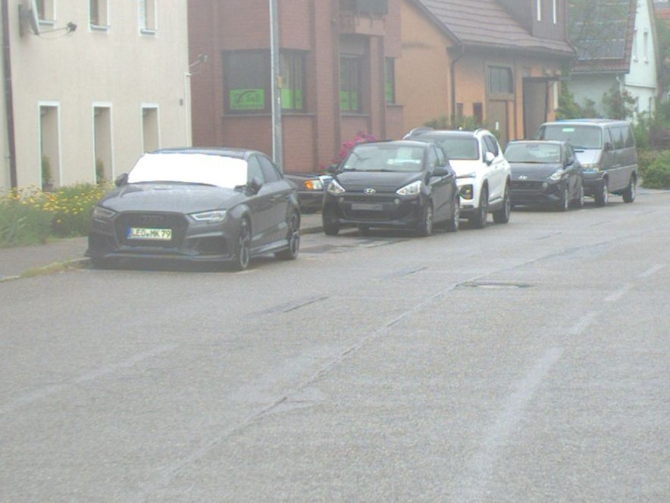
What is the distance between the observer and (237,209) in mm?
29663

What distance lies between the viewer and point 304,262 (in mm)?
32564

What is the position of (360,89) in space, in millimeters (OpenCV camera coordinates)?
(574, -3610, 58229)

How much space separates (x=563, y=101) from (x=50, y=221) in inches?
1718

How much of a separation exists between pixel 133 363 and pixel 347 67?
3925 centimetres

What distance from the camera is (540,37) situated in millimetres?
76090

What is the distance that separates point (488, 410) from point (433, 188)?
2510 centimetres

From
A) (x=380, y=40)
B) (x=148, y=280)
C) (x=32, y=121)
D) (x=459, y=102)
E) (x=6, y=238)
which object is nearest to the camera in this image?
(x=148, y=280)

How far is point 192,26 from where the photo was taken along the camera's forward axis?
47.8 m

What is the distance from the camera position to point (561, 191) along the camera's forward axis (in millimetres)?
53455

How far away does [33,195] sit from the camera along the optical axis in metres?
34.8

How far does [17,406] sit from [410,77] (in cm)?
4867

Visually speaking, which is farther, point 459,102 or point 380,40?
point 459,102

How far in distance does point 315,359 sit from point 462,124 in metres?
49.7

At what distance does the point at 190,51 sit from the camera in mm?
47791

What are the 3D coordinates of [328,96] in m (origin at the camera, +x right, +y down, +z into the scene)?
(-0.15, -3.35, 56.52)

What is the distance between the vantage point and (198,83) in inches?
1893

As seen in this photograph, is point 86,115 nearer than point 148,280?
No

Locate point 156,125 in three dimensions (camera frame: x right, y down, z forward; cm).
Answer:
(-316, -221, 4599)

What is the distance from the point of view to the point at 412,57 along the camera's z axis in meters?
62.8

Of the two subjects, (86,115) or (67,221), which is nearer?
(67,221)

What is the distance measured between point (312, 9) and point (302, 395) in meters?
39.5

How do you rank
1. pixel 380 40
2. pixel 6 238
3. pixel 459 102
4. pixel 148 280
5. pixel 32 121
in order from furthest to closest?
pixel 459 102
pixel 380 40
pixel 32 121
pixel 6 238
pixel 148 280
